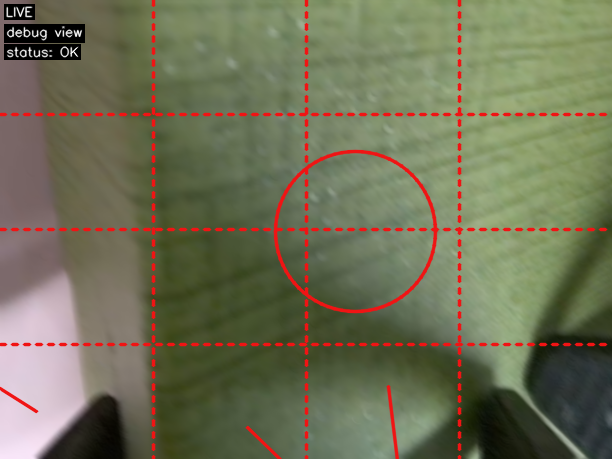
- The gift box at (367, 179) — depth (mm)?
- Roughly 63 mm.
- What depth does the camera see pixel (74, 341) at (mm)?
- It's roughly 131 mm from the lens.
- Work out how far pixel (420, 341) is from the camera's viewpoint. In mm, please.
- Roughly 82 mm from the viewpoint.
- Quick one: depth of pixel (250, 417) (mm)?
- It's about 66 mm away.
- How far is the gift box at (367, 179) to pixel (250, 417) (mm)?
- Looks like 31 mm.
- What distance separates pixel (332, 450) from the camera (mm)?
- It's about 78 mm away.
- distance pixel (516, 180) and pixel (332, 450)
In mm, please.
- 48 mm
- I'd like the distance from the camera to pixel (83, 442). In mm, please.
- It's about 84 mm away.
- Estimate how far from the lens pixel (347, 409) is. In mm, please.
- I'd say 77 mm.
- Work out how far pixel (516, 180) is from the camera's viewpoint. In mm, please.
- Maybe 82 mm.
